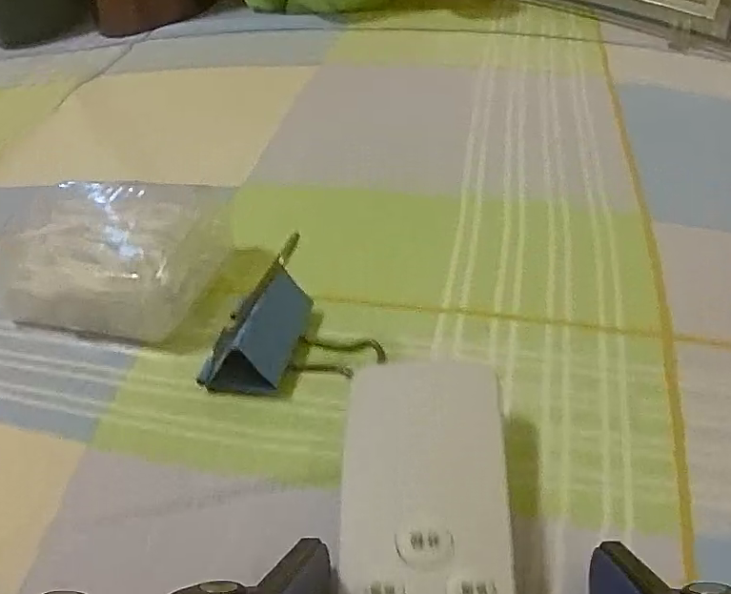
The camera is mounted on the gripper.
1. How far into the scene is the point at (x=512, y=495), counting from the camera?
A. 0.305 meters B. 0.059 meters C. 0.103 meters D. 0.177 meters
D
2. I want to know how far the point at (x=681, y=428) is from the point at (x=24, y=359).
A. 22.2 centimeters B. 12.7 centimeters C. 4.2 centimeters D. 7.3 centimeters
A
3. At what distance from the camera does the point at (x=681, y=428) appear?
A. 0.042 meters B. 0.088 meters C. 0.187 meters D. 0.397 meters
C
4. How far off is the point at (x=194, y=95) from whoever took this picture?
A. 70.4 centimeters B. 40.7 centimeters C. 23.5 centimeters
B
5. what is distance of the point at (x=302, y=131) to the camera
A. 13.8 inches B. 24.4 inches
A
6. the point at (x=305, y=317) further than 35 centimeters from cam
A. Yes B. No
B
